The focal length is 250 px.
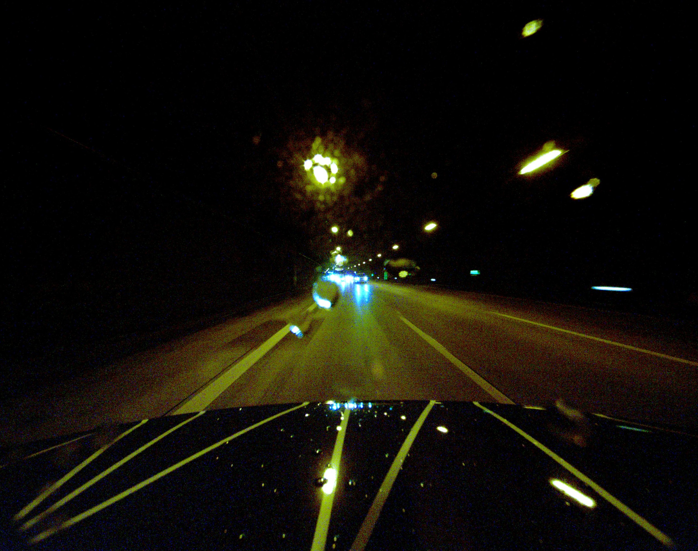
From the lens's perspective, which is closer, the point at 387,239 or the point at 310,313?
the point at 310,313

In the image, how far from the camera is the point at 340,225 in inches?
741

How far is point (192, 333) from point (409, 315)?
7362mm

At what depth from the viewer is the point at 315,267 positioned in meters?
45.2

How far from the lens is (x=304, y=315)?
34.6 feet

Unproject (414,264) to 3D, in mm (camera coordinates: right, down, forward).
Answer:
(9938, -2062, 38106)

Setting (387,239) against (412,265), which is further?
(412,265)

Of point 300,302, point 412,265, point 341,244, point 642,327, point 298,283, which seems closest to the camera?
point 642,327

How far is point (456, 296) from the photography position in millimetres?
16017

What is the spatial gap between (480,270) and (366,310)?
12.9 metres

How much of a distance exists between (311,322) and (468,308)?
6.76 m

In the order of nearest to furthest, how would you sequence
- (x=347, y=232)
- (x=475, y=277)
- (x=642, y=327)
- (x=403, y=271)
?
(x=642, y=327), (x=475, y=277), (x=347, y=232), (x=403, y=271)

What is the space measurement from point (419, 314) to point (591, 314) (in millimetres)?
5769

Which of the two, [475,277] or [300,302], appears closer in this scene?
[300,302]

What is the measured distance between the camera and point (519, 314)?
29.7 ft

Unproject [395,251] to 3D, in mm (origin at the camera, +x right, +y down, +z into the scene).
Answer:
(6547, -3895, 35176)

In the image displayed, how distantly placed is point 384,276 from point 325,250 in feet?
97.7

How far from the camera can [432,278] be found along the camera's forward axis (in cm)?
3053

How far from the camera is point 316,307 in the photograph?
41.9 feet

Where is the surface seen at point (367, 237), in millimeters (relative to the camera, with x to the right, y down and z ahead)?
(1879, -4507, 27011)

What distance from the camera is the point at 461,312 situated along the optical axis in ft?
32.5

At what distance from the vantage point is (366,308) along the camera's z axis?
1192 cm

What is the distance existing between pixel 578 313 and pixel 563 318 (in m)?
1.31
